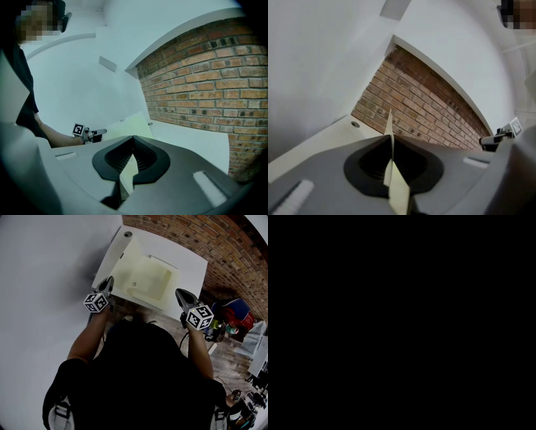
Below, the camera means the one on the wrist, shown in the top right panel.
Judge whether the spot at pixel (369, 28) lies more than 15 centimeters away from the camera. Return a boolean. true
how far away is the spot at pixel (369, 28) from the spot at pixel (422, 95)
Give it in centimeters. 63.6 centimeters
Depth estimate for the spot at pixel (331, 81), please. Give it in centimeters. 30.3 centimeters
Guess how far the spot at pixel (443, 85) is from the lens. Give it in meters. 0.730 meters
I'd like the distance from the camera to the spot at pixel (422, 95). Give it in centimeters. 69.0 centimeters
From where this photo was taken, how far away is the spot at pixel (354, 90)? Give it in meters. 0.467 meters
